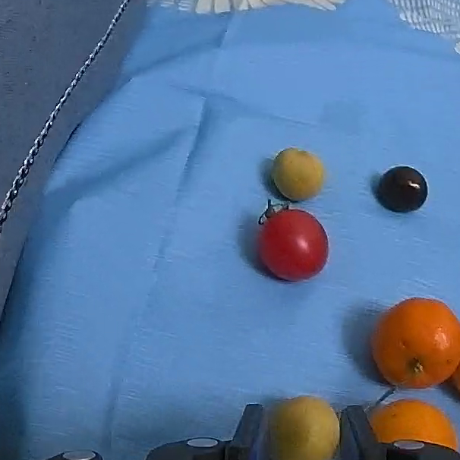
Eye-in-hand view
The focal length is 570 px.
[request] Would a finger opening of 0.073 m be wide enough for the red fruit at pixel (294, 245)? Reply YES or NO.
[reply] YES
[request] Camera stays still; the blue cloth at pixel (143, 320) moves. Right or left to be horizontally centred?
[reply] right
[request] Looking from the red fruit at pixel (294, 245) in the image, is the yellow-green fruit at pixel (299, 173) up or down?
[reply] up
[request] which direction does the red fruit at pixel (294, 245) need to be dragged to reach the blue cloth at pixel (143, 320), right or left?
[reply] left
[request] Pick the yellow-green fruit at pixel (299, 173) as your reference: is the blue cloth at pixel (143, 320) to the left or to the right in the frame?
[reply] left
